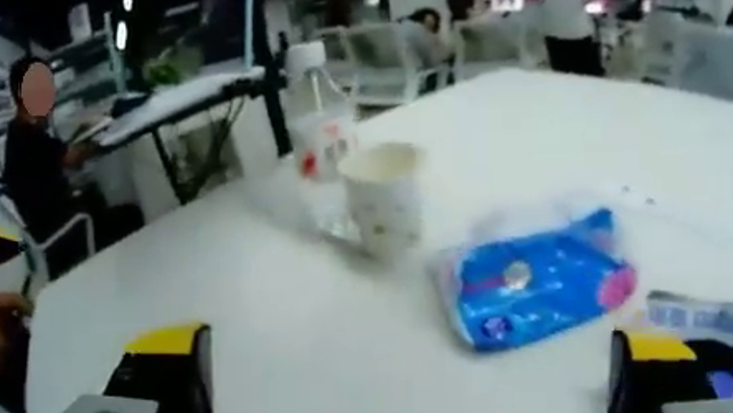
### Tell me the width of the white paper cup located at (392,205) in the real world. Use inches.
Approx. 2.2in.

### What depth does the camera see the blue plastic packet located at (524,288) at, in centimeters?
Approx. 21.7cm.

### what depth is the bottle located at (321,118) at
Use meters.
Approx. 0.278m.

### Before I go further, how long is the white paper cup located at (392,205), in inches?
Approx. 3.8in.

